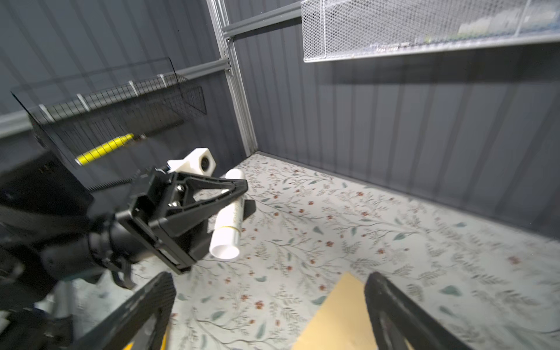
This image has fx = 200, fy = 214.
**Question:** Which way is the white cylindrical glue stick at (224, 243) from the gripper, left or right? Answer in a sentence.
**Answer:** Relative to my fingers, the white cylindrical glue stick at (224, 243) is on my left.

**Question:** Project the fingertip-to-white cylindrical glue stick at (224, 243) vector onto the approach axis: how long is it? A rough figure will do. Answer in a sentence.
**Answer:** Counting only the direction the gripper points, the white cylindrical glue stick at (224, 243) is ahead of the jaw tips by 6 cm.

